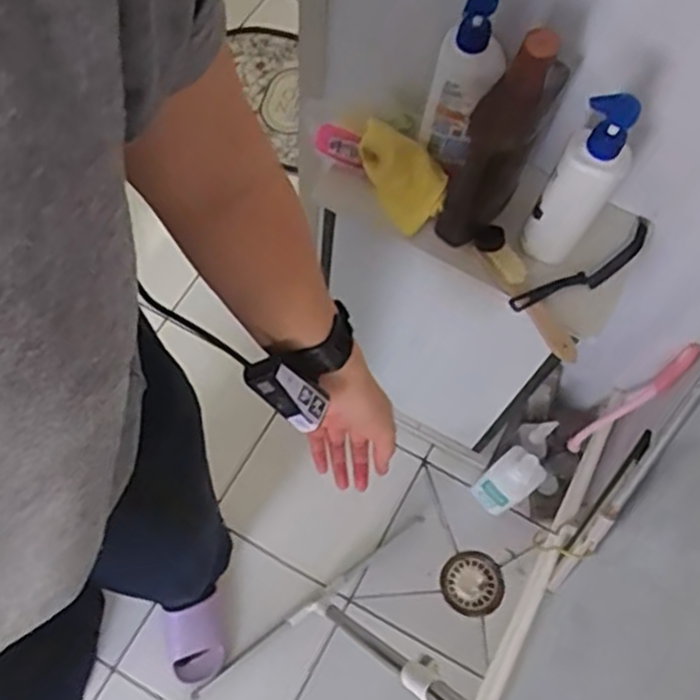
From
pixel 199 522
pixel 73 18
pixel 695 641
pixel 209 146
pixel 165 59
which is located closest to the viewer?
pixel 73 18

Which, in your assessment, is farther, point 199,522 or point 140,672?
point 140,672

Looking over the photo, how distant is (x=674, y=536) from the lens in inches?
47.57

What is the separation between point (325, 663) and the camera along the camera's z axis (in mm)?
1386

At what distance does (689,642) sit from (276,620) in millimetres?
702

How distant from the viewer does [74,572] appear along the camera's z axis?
14.20 inches

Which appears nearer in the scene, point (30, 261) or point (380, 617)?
point (30, 261)

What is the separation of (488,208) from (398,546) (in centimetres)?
78.1

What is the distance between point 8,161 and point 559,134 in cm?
84.6

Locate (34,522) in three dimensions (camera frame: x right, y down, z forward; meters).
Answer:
(-0.134, 0.073, 0.304)

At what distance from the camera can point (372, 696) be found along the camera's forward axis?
4.398 feet

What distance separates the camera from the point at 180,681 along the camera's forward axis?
125.5cm

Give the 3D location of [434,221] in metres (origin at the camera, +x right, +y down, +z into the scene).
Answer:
(0.105, -0.160, 0.920)

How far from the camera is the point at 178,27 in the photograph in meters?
0.269

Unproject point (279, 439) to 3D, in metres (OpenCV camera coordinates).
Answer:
(-0.142, 0.181, 1.463)

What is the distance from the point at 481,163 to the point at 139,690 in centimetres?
104.0

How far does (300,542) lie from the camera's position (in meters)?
1.398

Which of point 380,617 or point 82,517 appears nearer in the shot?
point 82,517

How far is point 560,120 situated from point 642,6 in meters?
0.252

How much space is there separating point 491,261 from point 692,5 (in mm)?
345

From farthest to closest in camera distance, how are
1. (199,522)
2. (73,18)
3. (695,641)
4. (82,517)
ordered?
(695,641)
(199,522)
(82,517)
(73,18)

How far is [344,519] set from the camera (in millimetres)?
1432

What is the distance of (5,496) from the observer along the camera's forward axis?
263mm
